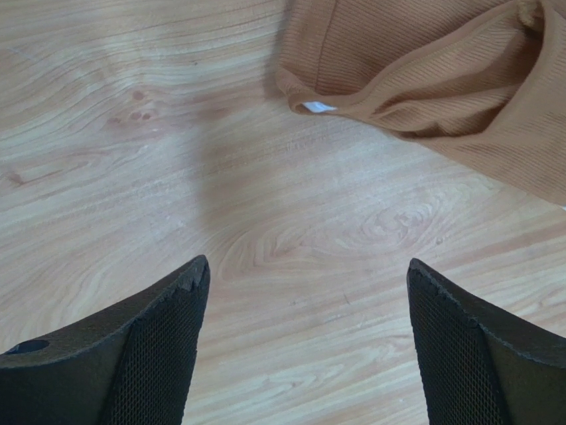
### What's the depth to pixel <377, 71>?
About 23.7 centimetres.

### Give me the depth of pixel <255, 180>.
About 24.8 centimetres.

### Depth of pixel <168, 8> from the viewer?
About 22.2 centimetres.

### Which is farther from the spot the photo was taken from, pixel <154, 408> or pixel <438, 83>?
Pixel <438, 83>.

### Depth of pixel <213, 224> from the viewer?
About 25.2 centimetres.

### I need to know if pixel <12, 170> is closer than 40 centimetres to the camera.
Yes.

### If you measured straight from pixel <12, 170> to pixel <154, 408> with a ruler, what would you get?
About 18.6 centimetres.

